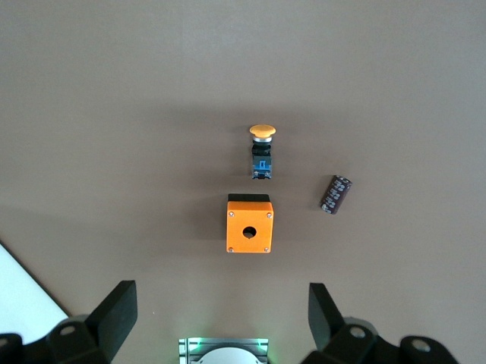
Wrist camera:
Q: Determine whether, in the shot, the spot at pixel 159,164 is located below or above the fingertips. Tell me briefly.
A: In the shot, the spot at pixel 159,164 is above the fingertips.
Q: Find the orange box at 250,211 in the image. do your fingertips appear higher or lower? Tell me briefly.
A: In the image, the fingertips appear lower than the orange box at 250,211.
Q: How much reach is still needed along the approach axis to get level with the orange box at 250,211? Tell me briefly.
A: That'd be 28.6cm.
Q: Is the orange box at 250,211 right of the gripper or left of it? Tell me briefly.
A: The answer is right.
